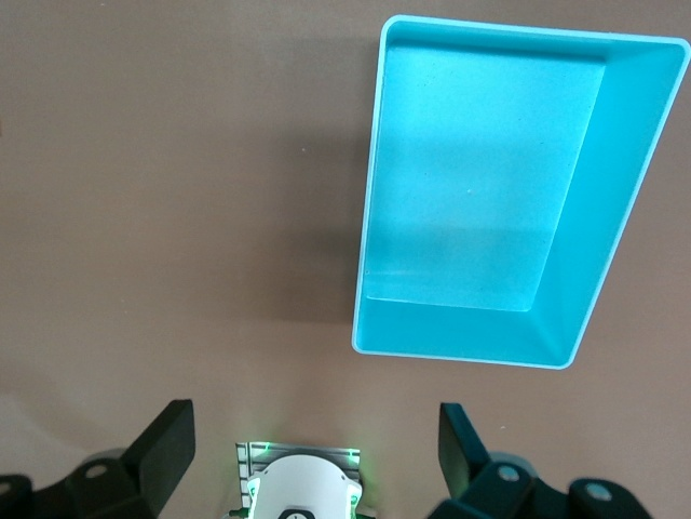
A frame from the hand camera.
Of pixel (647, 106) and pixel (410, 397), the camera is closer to pixel (647, 106).
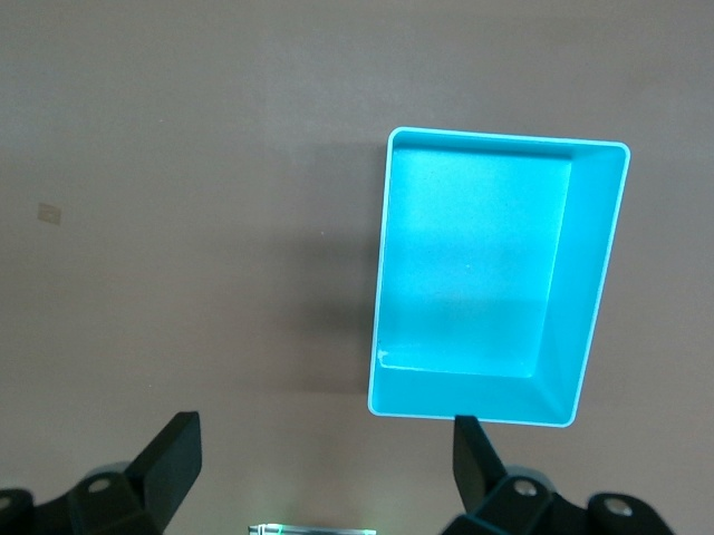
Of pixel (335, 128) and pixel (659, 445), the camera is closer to pixel (335, 128).
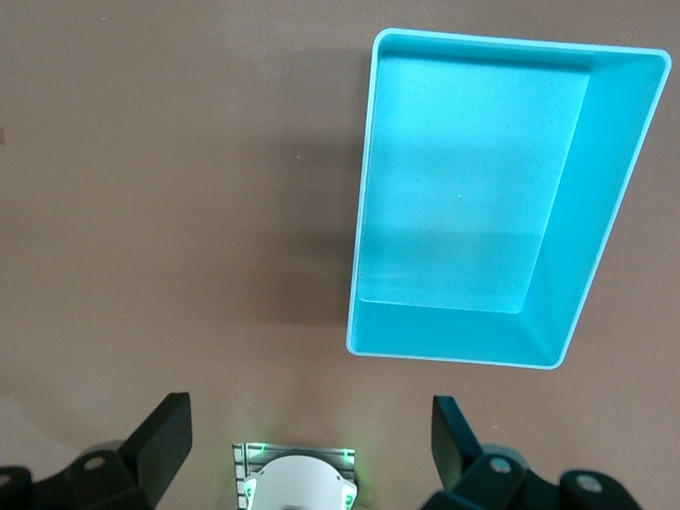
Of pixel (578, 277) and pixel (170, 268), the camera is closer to pixel (578, 277).
